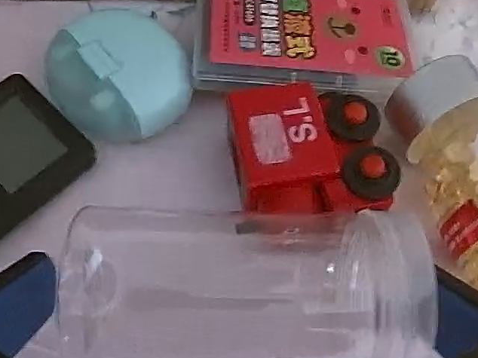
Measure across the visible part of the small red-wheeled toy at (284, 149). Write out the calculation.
Physical size ≈ 4.6 cm
Edges: (232, 152), (374, 144)
Size in the image = √((374 − 232)² + (152 − 144)²) = 142 px
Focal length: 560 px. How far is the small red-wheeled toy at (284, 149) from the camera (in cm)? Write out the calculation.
Depth = focal length × physical size / size in the image = 560 × 4.6 / 142 = 18.1 cm
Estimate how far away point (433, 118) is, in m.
0.176
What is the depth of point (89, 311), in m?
0.115
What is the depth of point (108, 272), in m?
0.119
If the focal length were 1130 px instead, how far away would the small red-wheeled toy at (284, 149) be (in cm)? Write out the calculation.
Depth = focal length × physical size / size in the image = 1130 × 4.6 / 142 = 36.6 cm
